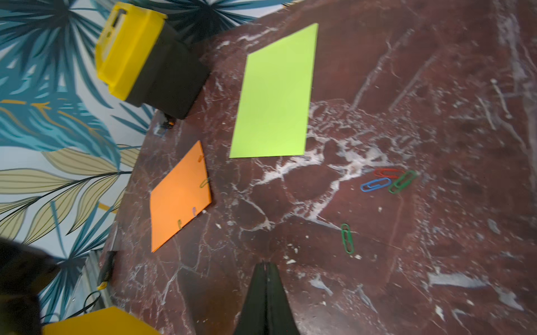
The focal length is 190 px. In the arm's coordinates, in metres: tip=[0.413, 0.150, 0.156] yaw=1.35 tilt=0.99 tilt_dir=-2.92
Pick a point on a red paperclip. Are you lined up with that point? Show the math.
Red paperclip: at (379, 172)
Going straight down, the gripper lands at: (336, 260)
Gap right in the image ~ 0.058 m
Gap up in the image ~ 0.082 m
Image right, in the arm's axes = (cos(yaw), sin(yaw)) = (cos(1.35), sin(1.35)) = (0.219, 0.976)
Image up, in the arm's axes = (-sin(yaw), cos(yaw)) = (-0.976, 0.219)
Move = gap right * image right + gap up * image up = 0.058 * (0.219, 0.976) + 0.082 * (-0.976, 0.219) = (-0.067, 0.075) m
Goal = tip + move = (0.413, 0.150) + (-0.067, 0.075) = (0.346, 0.225) m
Distance to move = sqrt((-0.067)**2 + 0.075**2) = 0.101 m
Lined up (within 0.02 m)? 0.101 >= 0.02, so no
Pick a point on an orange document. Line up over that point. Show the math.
Orange document: at (181, 194)
Going straight down, the gripper lands at: (336, 260)
Gap right in the image ~ -0.309 m
Gap up in the image ~ 0.112 m
Image right, in the arm's axes = (cos(yaw), sin(yaw)) = (cos(1.35), sin(1.35)) = (0.219, 0.976)
Image up, in the arm's axes = (-sin(yaw), cos(yaw)) = (-0.976, 0.219)
Move = gap right * image right + gap up * image up = -0.309 * (0.219, 0.976) + 0.112 * (-0.976, 0.219) = (-0.177, -0.277) m
Goal = tip + move = (0.413, 0.150) + (-0.177, -0.277) = (0.236, -0.127) m
Distance to move = sqrt((-0.177)**2 + (-0.277)**2) = 0.329 m
Lined up already (within 0.02 m)? 0.329 >= 0.02, so no
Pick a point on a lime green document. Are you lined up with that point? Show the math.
Lime green document: at (273, 115)
Going straight down, the gripper lands at: (336, 260)
Gap right in the image ~ -0.072 m
Gap up in the image ~ 0.203 m
Image right, in the arm's axes = (cos(yaw), sin(yaw)) = (cos(1.35), sin(1.35)) = (0.219, 0.976)
Image up, in the arm's axes = (-sin(yaw), cos(yaw)) = (-0.976, 0.219)
Move = gap right * image right + gap up * image up = -0.072 * (0.219, 0.976) + 0.203 * (-0.976, 0.219) = (-0.214, -0.026) m
Goal = tip + move = (0.413, 0.150) + (-0.214, -0.026) = (0.199, 0.124) m
Distance to move = sqrt((-0.214)**2 + (-0.026)**2) = 0.216 m
Lined up (within 0.02 m)? 0.216 >= 0.02, so no
